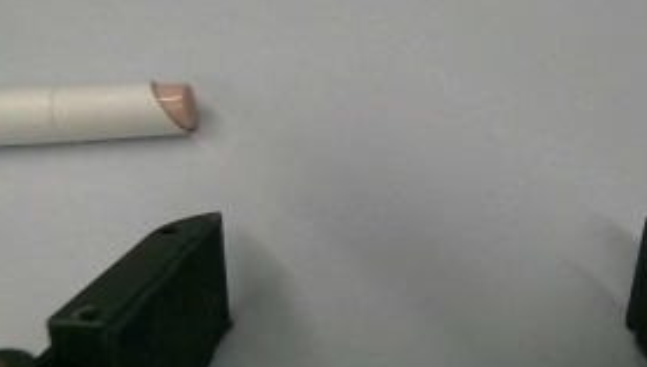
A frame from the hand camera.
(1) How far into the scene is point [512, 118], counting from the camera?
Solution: From the viewpoint of this photo, point [512, 118] is 12.1cm away.
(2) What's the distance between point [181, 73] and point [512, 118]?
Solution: The vector from point [181, 73] to point [512, 118] has a length of 8.5cm.
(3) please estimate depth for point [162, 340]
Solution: From the viewpoint of this photo, point [162, 340] is 6.8cm away.
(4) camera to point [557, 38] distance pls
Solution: Looking through the camera, point [557, 38] is about 13.3cm away.
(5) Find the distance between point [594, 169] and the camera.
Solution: Point [594, 169] has a depth from the camera of 11.2cm.
